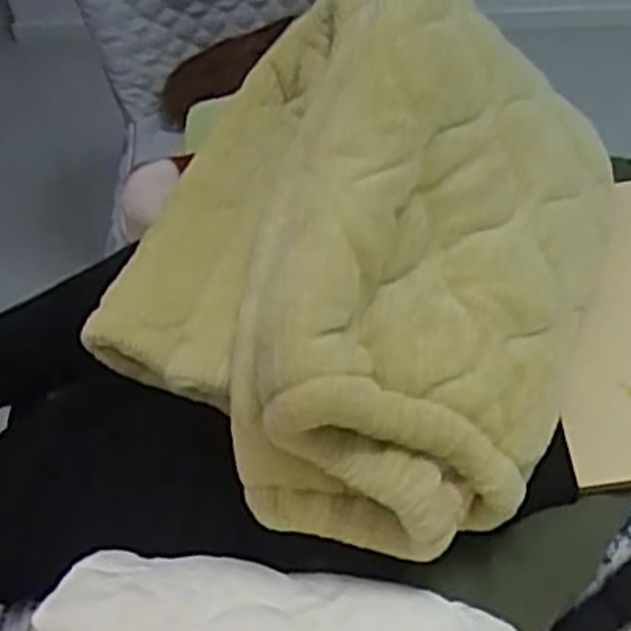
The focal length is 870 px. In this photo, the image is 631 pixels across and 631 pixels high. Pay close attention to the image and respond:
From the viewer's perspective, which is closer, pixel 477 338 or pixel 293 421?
pixel 293 421

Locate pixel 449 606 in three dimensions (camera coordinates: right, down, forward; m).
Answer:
(0.086, 0.185, 0.562)

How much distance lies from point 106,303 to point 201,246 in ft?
0.276

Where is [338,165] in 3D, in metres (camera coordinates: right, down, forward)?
(0.015, -0.098, 0.567)

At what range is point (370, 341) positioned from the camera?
0.544 m

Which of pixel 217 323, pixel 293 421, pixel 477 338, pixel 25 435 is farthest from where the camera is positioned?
pixel 25 435

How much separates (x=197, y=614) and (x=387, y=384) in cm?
18.1

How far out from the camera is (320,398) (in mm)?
493

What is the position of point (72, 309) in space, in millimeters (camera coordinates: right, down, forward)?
(-238, -7, 871)

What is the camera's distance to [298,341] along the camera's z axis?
499 mm

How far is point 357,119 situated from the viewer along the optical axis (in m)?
0.588

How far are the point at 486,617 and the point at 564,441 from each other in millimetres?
132

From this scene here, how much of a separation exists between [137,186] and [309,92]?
394mm

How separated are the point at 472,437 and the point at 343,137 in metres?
0.217

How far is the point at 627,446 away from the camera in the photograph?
0.609 m

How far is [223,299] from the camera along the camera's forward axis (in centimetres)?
62.5

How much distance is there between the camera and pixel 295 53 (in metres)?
0.753

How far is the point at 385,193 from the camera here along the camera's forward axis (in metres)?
0.559

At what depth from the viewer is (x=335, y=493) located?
1.804ft

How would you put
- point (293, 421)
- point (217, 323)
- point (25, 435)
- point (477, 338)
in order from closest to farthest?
point (293, 421) < point (477, 338) < point (217, 323) < point (25, 435)

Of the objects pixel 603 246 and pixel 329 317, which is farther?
pixel 603 246

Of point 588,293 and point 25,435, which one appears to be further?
point 25,435

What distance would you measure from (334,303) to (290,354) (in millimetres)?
44
